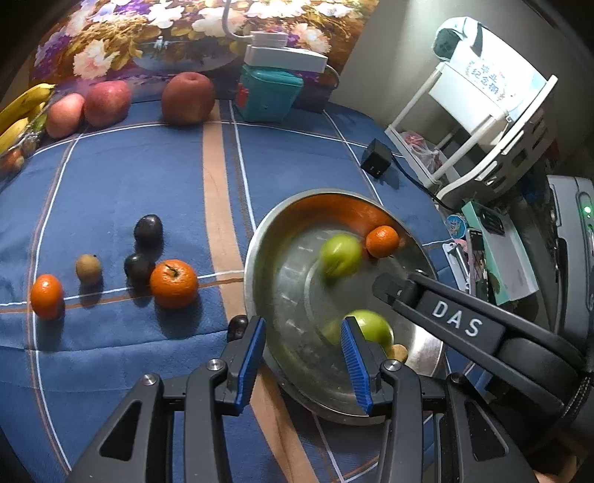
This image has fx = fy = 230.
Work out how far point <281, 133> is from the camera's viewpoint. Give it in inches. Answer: 12in
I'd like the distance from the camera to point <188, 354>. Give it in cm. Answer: 15cm
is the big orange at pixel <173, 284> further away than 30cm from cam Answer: No
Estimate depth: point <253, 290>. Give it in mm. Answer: 157mm
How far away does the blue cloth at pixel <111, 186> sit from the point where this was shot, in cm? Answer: 17cm
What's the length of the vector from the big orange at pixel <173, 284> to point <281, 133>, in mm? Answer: 274mm
